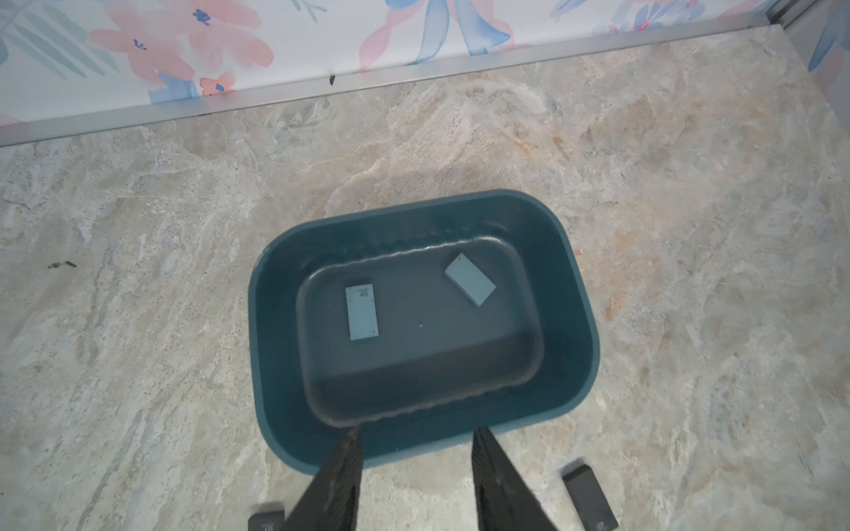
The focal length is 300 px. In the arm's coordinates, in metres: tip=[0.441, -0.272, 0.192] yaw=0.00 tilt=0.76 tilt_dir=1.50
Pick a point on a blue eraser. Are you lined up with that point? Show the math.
Blue eraser: pixel (467, 277)
Spot straight below the gripper: (407, 391)
Error right in the picture: about 0.055 m
Error up in the picture: about 0.092 m
Picture right, in the arm's axes = (cos(yaw), sin(yaw)) = (cos(0.00), sin(0.00)) = (1.000, 0.000)
Picture up, in the arm's axes = (-sin(yaw), cos(yaw)) = (0.000, 1.000)
Move = error right * picture right + error up * picture up = 0.055 * (1.000, 0.000) + 0.092 * (0.000, 1.000) = (0.055, 0.092) m
Target = tip + move = (0.441, -0.272) + (0.055, 0.092) = (0.496, -0.180) m
Length of the move = sqrt(0.055^2 + 0.092^2) = 0.107 m
Lined up (within 0.02 m)? 0.107 >= 0.02, so no
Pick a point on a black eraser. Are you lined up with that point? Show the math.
Black eraser: pixel (582, 485)
Spot straight below the gripper: (407, 391)
Error right in the picture: about 0.147 m
Error up in the picture: about -0.071 m
Picture right, in the arm's axes = (cos(yaw), sin(yaw)) = (cos(0.00), sin(0.00)) = (1.000, 0.000)
Picture up, in the arm's axes = (-sin(yaw), cos(yaw)) = (0.000, 1.000)
Move = error right * picture right + error up * picture up = 0.147 * (1.000, 0.000) + (-0.071) * (0.000, 1.000) = (0.147, -0.071) m
Target = tip + move = (0.441, -0.272) + (0.147, -0.071) = (0.588, -0.343) m
Length of the move = sqrt(0.147^2 + (-0.071)^2) = 0.163 m
Lined up (within 0.02 m)? 0.163 >= 0.02, so no
